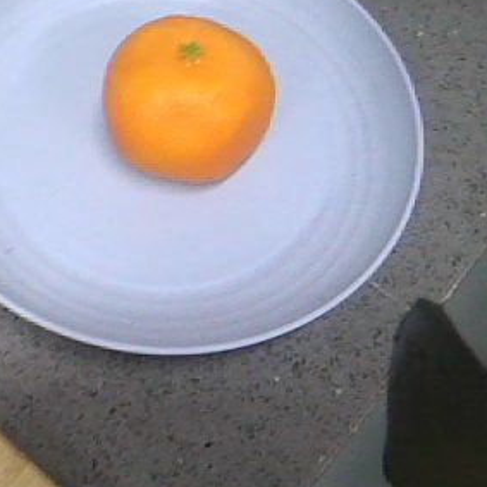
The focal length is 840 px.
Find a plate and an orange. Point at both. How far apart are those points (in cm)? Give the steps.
Plate: pixel (114, 255), depth ≈ 36.1 cm
Orange: pixel (190, 86), depth ≈ 33.0 cm
Difference in the image plane ≈ 7.4 cm
Depth difference = 36.1 - 33.0 = 3.1 cm
Straight-line distance = √(difference in the image plane² + depth difference²) = √(7.4² + 3.1²) = 8.0 cm
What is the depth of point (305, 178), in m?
0.376
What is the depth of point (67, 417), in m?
0.334
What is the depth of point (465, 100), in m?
0.396
